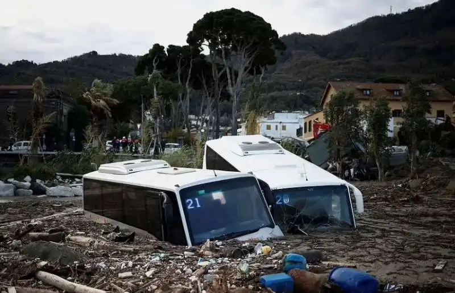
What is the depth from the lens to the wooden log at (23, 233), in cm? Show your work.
Opposite edges: (14, 239), (33, 225)
True size parallel to the image plane ≈ 42.7 cm
Size in the image = √((33 − 14)² + (239 − 225)²) = 24 px
Focal length ≈ 520 px
Depth = focal length × true size / size in the image = 520 × 42.7 / 24 = 925.2 cm
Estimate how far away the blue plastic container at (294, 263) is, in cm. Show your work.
Opposite edges: (282, 262), (306, 262)
True size parallel to the image plane ≈ 28.2 cm
Size in the image = 306 − 282 = 24 px
Depth = focal length × true size / size in the image = 520 × 28.2 / 24 = 611.0 cm
